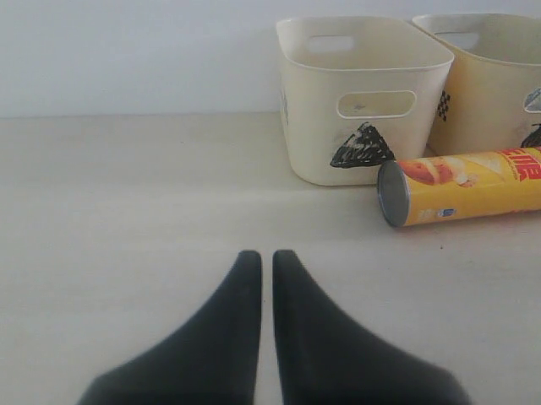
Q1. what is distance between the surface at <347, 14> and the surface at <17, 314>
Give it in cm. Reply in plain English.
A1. The actual distance between the surface at <347, 14> and the surface at <17, 314> is close to 54.2cm.

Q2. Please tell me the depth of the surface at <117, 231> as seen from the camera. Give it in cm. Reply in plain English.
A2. The surface at <117, 231> sits 41.2cm from the camera.

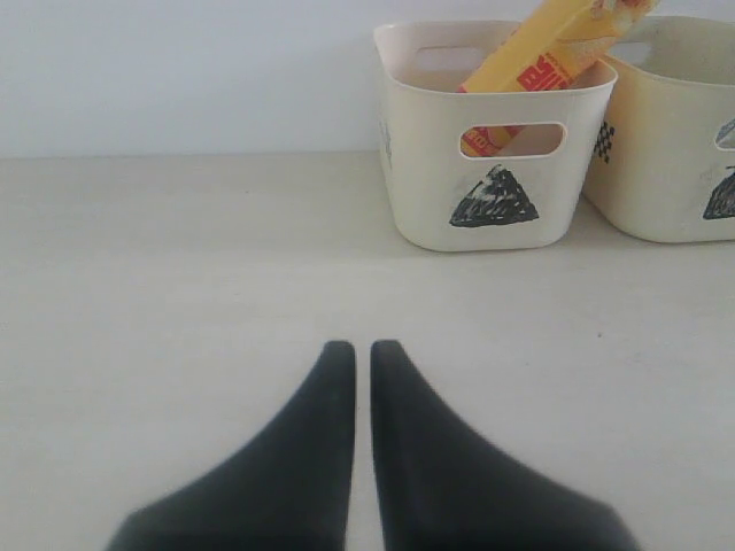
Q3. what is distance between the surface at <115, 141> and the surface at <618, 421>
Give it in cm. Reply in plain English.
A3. The actual distance between the surface at <115, 141> and the surface at <618, 421> is close to 57.7cm.

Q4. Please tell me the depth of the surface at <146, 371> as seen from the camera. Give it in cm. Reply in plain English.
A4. The surface at <146, 371> sits 36.3cm from the camera.

